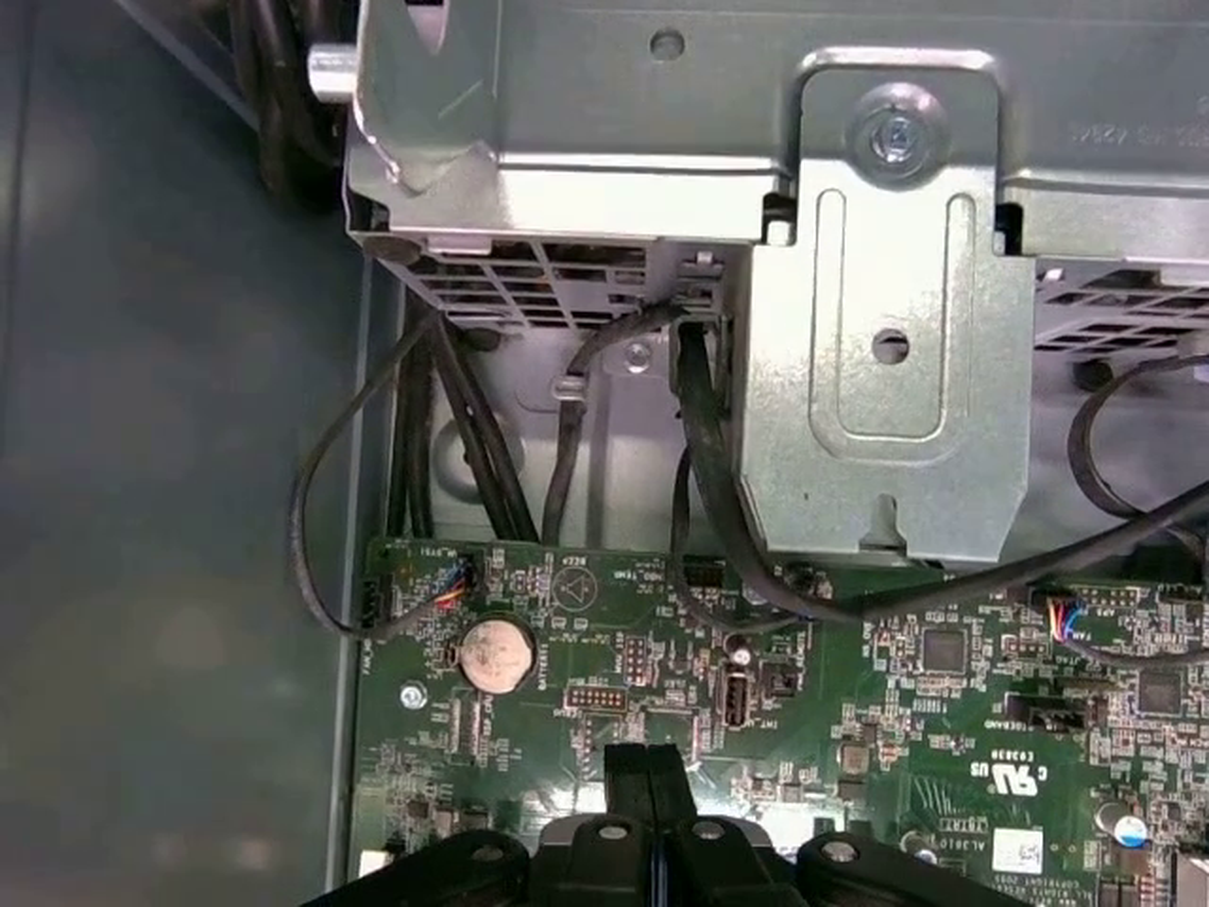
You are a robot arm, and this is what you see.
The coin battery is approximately 2.0 centimeters in width.
